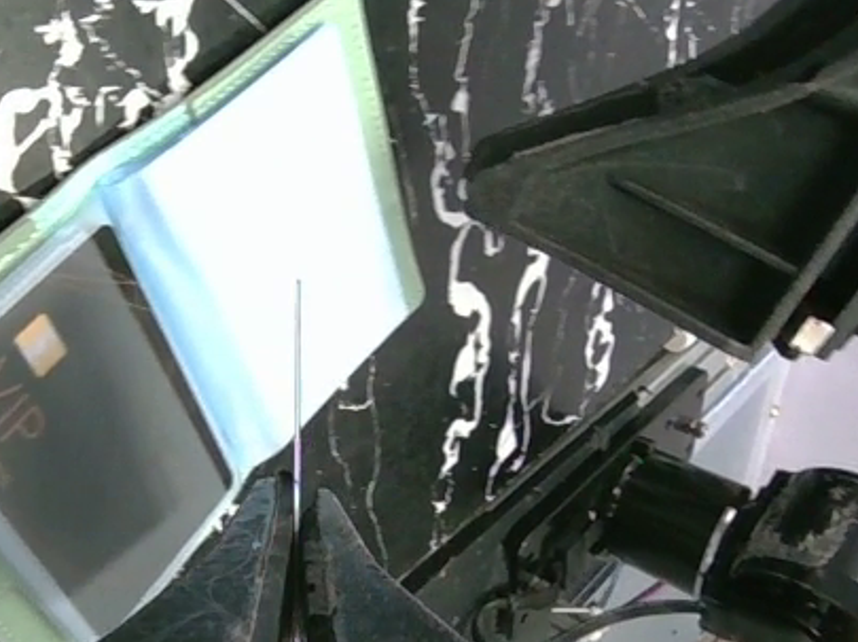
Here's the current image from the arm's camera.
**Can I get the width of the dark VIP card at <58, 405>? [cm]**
5.2

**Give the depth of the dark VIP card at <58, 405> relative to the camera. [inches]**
7.4

